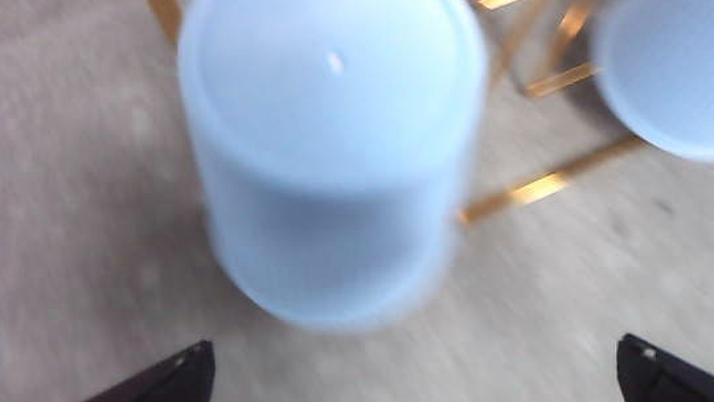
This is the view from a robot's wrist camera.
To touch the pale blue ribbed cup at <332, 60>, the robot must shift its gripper 1.6 centimeters to the left, 6.3 centimeters up and 0.2 centimeters forward.
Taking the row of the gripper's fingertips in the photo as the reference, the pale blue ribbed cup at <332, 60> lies above it.
